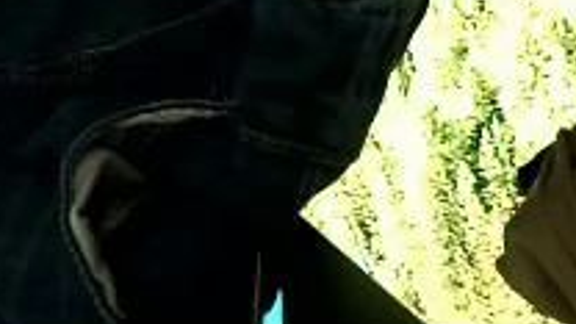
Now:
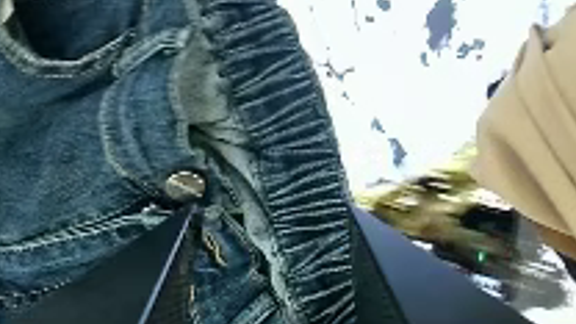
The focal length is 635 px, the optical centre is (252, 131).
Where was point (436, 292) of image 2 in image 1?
on the gripper
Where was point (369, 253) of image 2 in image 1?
on the gripper
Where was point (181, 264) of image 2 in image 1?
on the gripper
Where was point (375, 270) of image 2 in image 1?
on the gripper
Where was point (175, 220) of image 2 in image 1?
on the gripper
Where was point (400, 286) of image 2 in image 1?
on the gripper
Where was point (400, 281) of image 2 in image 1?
on the gripper
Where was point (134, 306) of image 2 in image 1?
on the gripper
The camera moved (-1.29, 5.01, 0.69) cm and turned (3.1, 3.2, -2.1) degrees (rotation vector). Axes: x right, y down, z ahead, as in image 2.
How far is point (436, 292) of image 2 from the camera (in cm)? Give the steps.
Same point in image 1: it moves with the camera, so can't triangulate
Estimated depth ≈ 13.3 cm
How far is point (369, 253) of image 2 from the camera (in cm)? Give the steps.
Same point in image 1: it moves with the camera, so can't triangulate
Estimated depth ≈ 16.1 cm
